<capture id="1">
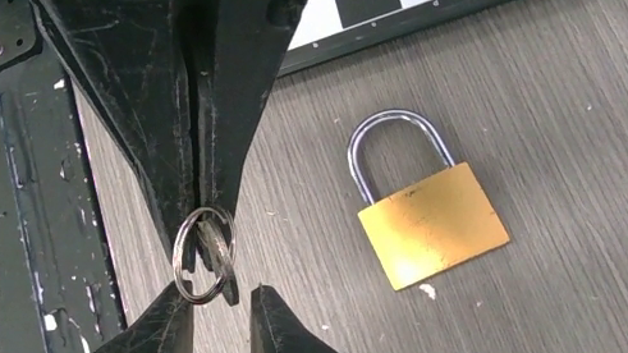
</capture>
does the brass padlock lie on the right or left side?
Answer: right
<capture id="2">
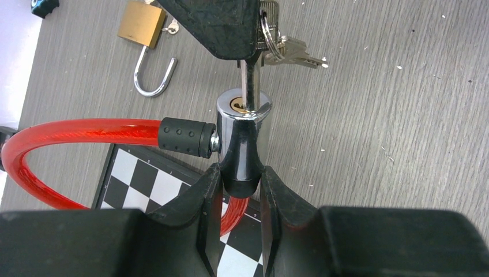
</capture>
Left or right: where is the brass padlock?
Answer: left
